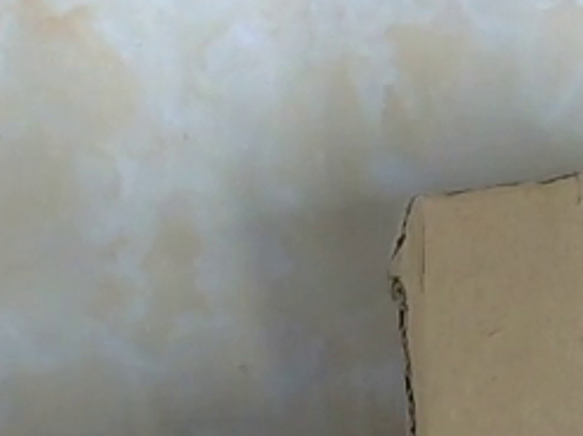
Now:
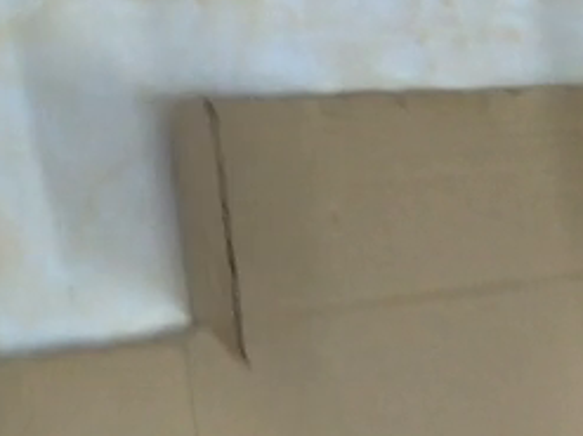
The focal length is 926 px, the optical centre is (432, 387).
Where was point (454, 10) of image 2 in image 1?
out of view
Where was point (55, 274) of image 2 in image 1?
[170, 119]
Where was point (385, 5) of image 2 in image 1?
out of view
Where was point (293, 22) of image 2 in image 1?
out of view
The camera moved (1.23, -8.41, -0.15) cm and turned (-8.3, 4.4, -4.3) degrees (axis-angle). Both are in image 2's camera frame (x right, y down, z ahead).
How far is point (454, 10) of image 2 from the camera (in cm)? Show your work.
In image 1: out of view, so can't triangulate
Depth ≈ 26.9 cm
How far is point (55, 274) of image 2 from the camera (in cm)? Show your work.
In image 1: (170, 119)
Lens distortion: small
With the camera's turn undone = (170, 119) rotated by (8.3, -4.4, 4.3) degrees = (102, -67)
Parallax in y = -67 - 274 = -341 px
Pixels from centre = -67 - 387 = -454 px
Depth = (focal length * move down - pixels from centre * move ahead) / parallax = (926 * (-8.41) - (-454) * (-0.15)) / (-341) = (-7787.66 - 68.1) / (-341) = -7855.76 / (-341) = 23.0 cm
